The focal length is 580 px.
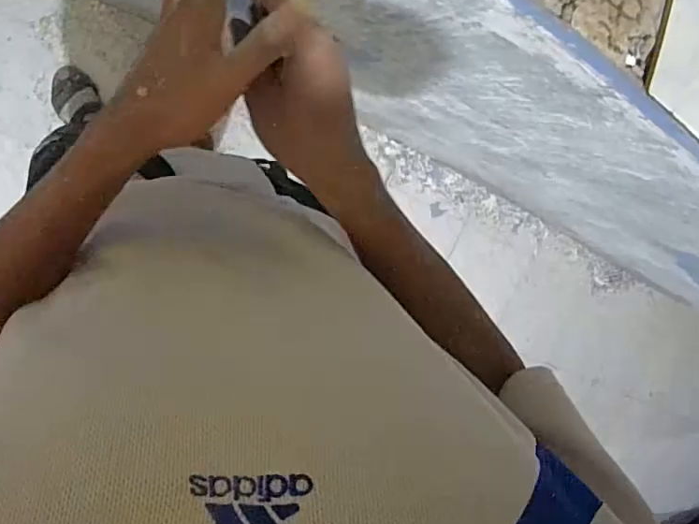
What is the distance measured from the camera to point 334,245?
367 mm

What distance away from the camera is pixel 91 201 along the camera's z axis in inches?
12.00

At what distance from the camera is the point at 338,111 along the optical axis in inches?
13.83

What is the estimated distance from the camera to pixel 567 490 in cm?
24.1

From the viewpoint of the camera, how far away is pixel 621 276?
2024mm

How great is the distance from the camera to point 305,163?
351 mm

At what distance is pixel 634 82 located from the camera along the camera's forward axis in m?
0.380

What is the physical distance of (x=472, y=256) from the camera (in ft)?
6.015
